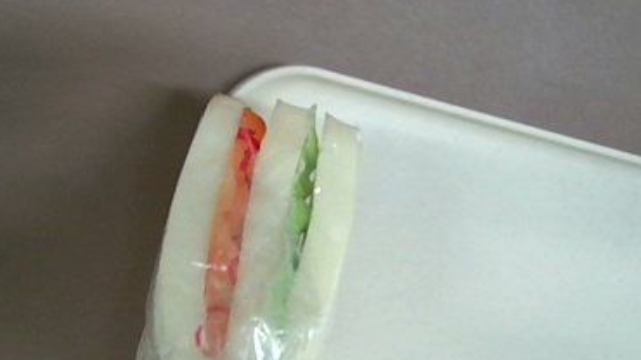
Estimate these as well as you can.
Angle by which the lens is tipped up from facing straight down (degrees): 14
